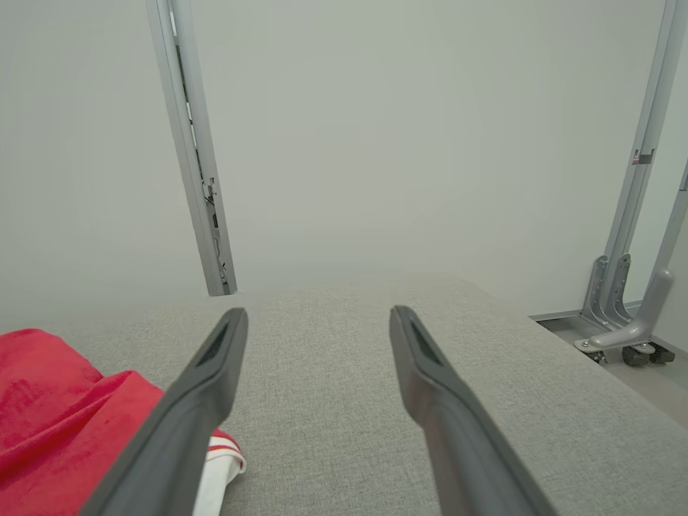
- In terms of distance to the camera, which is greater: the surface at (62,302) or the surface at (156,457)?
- The surface at (62,302)
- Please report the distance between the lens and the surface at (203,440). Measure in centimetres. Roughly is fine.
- Roughly 7 centimetres
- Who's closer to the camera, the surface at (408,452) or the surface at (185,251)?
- The surface at (408,452)
